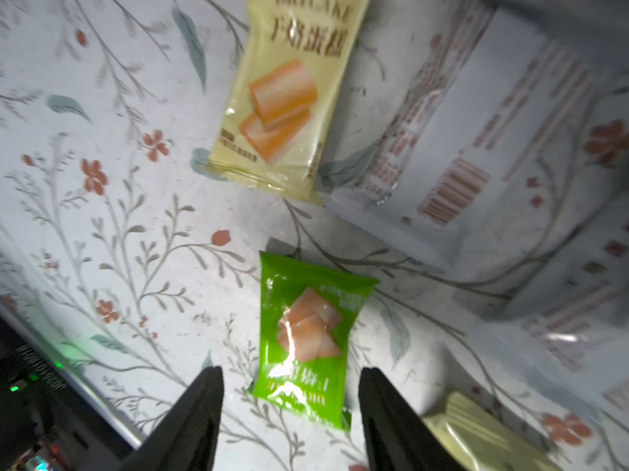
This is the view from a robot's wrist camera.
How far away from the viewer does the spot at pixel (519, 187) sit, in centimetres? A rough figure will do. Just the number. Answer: 10
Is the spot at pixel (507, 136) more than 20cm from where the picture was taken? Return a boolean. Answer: false
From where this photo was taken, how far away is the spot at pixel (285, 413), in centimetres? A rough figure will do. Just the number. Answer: 14
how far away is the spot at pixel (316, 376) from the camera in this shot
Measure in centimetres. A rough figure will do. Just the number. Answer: 12
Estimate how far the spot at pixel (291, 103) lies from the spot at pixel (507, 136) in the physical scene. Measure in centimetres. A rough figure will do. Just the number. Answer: 7
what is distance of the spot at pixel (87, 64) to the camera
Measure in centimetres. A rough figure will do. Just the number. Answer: 12
